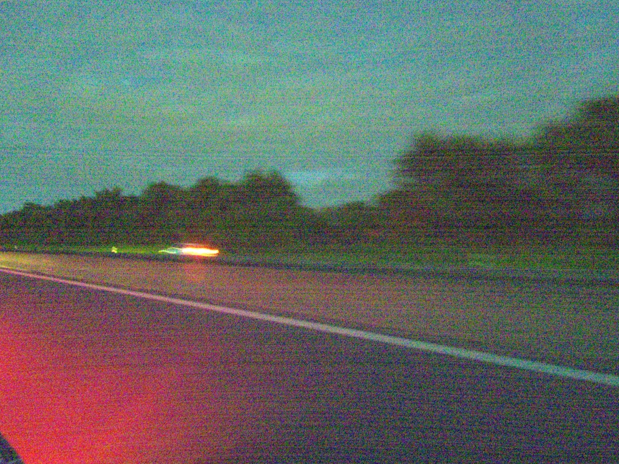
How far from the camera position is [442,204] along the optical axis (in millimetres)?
29937

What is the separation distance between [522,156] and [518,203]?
10.6 ft

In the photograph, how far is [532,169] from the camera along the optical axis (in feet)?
85.5

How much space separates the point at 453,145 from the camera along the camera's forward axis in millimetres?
32361

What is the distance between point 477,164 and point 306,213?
54.6 feet

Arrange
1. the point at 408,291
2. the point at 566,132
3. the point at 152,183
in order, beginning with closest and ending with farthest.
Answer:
the point at 408,291 < the point at 566,132 < the point at 152,183

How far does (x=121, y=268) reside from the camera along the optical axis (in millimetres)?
12319

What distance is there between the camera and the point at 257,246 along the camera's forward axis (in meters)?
43.0

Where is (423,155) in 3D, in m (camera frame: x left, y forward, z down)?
(-8.86, 30.97, -5.75)

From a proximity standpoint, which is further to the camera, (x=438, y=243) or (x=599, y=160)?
(x=438, y=243)

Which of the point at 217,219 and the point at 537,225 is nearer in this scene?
the point at 537,225

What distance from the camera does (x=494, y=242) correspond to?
93.2ft

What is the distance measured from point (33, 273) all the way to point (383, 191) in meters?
25.7

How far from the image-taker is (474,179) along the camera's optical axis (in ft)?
92.4

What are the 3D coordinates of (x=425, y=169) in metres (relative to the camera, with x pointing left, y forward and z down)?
(-8.71, 30.10, -4.57)

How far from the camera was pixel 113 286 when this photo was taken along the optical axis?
1198 cm

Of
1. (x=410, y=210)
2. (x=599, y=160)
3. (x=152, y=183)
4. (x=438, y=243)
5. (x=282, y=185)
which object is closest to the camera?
(x=599, y=160)

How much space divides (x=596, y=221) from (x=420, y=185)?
11903 millimetres

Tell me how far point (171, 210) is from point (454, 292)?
180ft

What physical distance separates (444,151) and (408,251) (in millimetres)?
7800

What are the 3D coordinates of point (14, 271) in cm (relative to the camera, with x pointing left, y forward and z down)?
(1403, 1829, 184)

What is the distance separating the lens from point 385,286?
6415 millimetres

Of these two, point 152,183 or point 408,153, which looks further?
point 152,183
